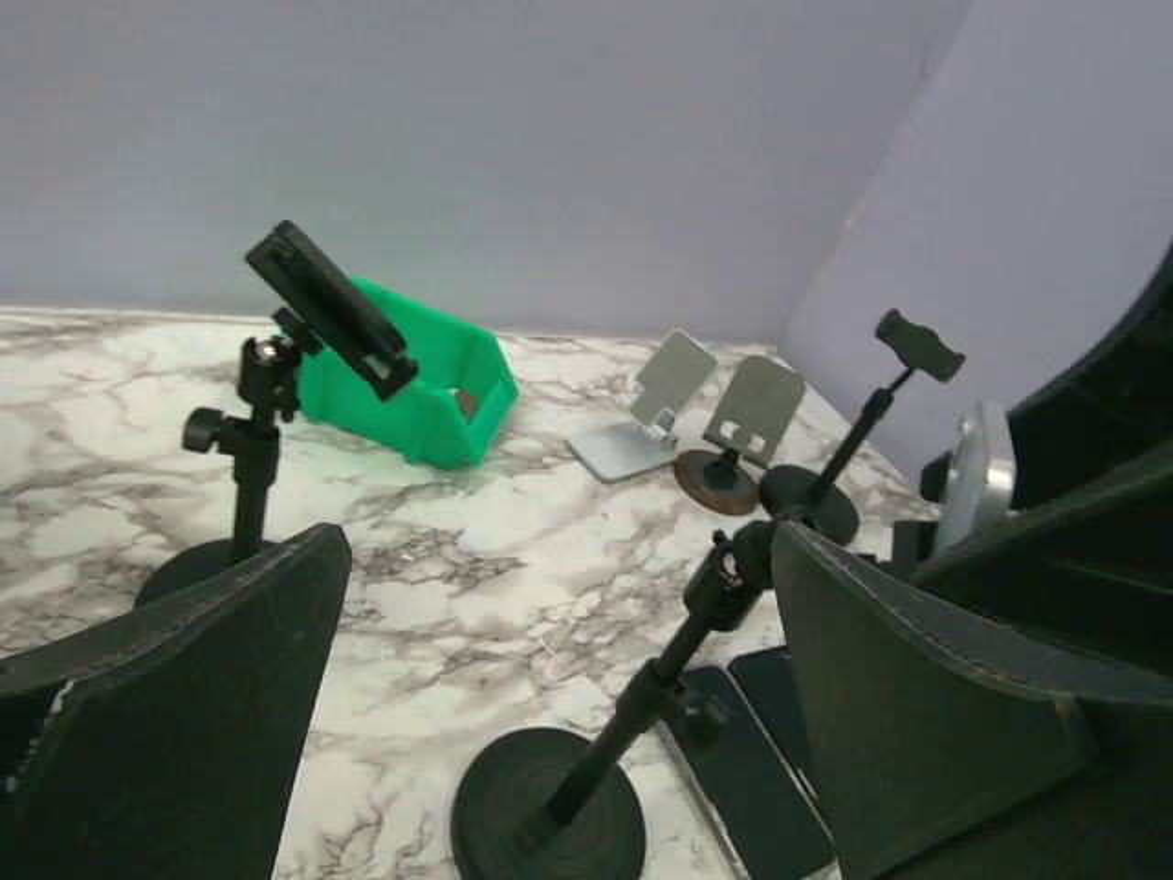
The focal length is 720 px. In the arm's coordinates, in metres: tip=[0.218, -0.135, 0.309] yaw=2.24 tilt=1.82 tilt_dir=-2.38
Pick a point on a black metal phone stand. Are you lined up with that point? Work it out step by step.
Black metal phone stand: at (547, 805)
Spot straight below the gripper: below the picture
Error right in the picture ≈ 0.076 m
Error up in the picture ≈ 0.098 m
Picture right, in the arm's axes = (cos(yaw), sin(yaw)) = (cos(2.24), sin(2.24)) = (-0.620, 0.784)
Picture up, in the arm's axes = (-sin(yaw), cos(yaw)) = (-0.784, -0.620)
Move = error right × picture right + error up × picture up = 0.076 × (-0.620, 0.784) + 0.098 × (-0.784, -0.620) = (-0.124, -0.001) m
New position = tip + move = (0.218, -0.135) + (-0.124, -0.001) = (0.094, -0.136) m
Length of the move = √((-0.124)² + (-0.001)²) = 0.124 m
Lined up (within 0.02 m)? 0.124 ≥ 0.02, so no
